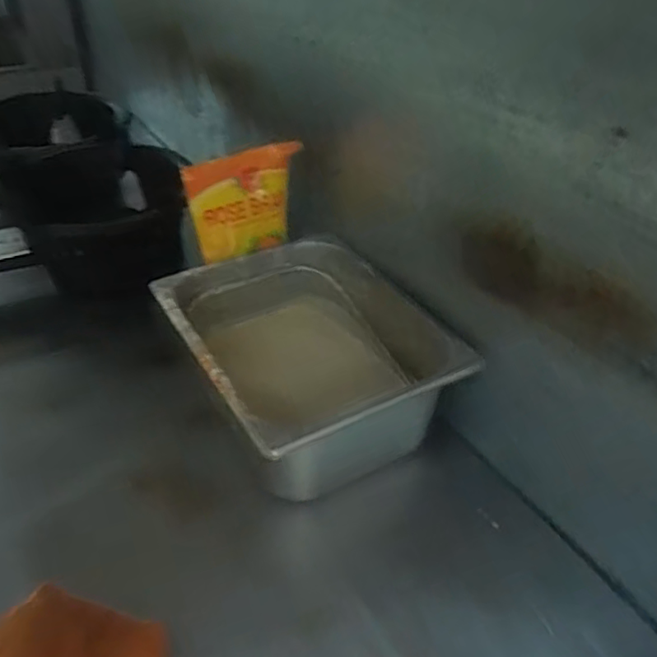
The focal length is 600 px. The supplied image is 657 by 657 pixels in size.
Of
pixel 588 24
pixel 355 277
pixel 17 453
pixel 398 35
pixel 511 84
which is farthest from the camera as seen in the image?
pixel 355 277

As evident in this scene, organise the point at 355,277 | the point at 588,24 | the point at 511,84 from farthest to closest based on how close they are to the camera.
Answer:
1. the point at 355,277
2. the point at 511,84
3. the point at 588,24

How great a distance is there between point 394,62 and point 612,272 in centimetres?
31.8

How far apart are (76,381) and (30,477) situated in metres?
0.15

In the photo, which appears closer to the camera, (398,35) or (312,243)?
(398,35)

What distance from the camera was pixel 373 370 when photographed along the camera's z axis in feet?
2.57

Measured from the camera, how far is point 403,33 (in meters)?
0.61

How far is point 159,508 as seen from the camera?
0.68 meters

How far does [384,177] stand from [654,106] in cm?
31.8

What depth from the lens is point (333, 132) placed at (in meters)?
0.76

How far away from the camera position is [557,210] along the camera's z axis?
50.9cm

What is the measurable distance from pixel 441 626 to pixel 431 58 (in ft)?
1.75

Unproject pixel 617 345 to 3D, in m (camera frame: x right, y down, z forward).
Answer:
(0.238, 0.014, 0.503)

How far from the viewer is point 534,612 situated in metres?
0.62

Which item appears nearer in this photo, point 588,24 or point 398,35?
point 588,24

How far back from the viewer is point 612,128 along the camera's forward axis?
0.45 m

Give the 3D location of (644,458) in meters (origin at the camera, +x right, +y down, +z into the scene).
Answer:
(0.271, 0.112, 0.518)

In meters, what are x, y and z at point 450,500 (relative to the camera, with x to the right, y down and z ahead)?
(0.142, 0.201, 0.695)

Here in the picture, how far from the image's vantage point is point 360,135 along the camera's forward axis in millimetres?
712

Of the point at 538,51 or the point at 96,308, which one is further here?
the point at 96,308

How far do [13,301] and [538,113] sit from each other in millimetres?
842

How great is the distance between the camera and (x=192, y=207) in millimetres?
759

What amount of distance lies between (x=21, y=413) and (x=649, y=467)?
688 mm
